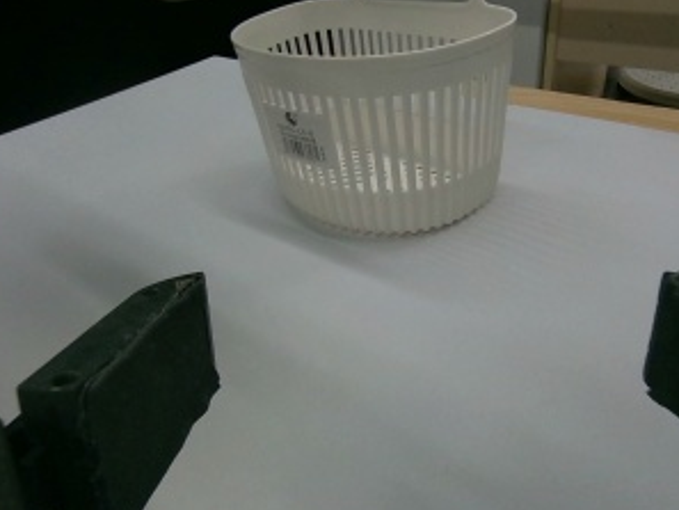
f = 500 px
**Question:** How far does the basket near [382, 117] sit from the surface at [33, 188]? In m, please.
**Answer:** About 0.300 metres, straight-line.

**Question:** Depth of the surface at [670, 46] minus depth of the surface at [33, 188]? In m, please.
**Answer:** by 0.765 metres

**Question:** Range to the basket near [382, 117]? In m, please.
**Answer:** Estimated at 0.241 metres.

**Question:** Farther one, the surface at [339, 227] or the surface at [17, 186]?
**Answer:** I'd go with the surface at [17, 186].

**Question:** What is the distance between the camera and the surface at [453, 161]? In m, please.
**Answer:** The depth is 0.257 metres.

